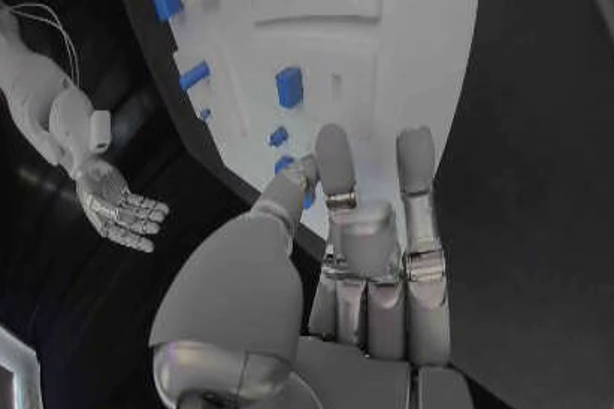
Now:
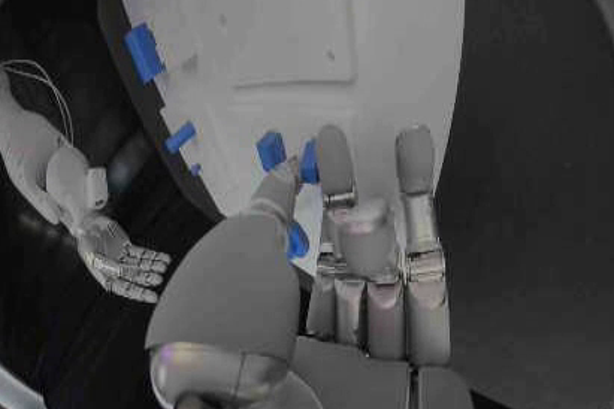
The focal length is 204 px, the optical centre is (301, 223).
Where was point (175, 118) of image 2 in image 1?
[189, 59]
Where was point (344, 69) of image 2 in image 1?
[370, 7]
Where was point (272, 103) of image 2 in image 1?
[295, 39]
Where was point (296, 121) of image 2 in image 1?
[318, 57]
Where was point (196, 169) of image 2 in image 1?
[205, 115]
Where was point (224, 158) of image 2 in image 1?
[237, 100]
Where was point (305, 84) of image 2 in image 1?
[330, 21]
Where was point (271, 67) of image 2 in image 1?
[298, 2]
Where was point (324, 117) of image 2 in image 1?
[347, 53]
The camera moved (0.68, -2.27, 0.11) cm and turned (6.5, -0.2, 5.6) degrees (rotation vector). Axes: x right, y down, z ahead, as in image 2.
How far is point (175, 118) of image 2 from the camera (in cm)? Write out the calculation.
In image 1: (189, 59)
Lens distortion: too large to triangulate
Depth by eye ~ 24.6 cm
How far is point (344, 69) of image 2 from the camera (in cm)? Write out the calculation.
In image 1: (370, 7)
Lens distortion: too large to triangulate
Depth by eye ~ 8.8 cm
